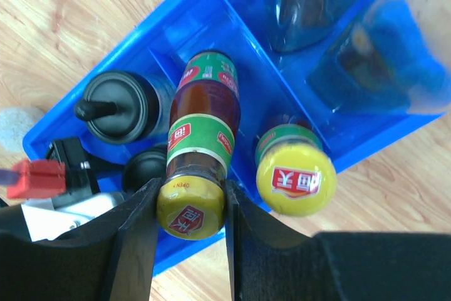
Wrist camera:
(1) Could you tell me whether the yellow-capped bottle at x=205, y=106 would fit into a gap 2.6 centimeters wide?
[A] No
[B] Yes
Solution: A
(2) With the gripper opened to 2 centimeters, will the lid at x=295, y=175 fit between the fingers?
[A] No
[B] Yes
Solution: A
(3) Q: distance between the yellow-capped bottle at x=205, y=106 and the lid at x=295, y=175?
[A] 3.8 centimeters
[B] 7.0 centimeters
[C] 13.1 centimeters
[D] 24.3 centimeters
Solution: B
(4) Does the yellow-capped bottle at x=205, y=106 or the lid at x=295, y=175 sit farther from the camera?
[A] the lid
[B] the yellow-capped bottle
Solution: B
